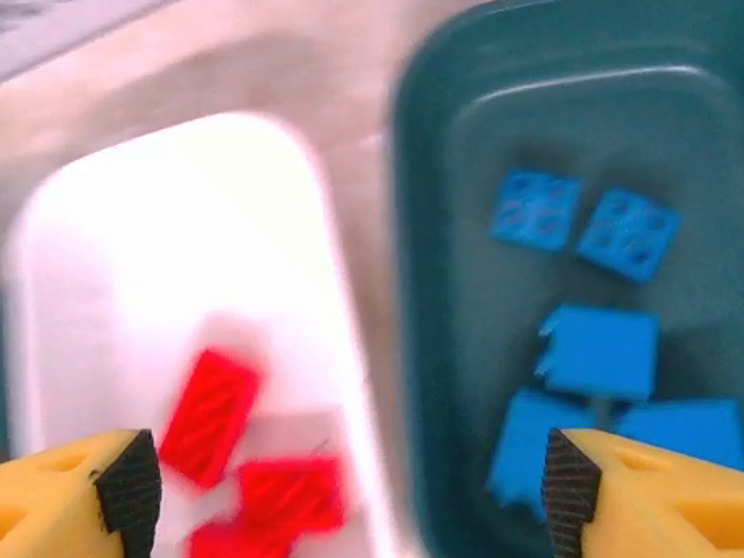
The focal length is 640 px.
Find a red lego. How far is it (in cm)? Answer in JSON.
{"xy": [206, 428], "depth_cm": 31.1}
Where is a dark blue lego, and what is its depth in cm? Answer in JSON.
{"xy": [535, 415], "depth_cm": 26.0}
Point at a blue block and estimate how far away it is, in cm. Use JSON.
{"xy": [630, 232], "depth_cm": 27.2}
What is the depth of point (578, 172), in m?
0.30
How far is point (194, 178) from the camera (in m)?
0.35
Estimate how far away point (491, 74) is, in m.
0.30
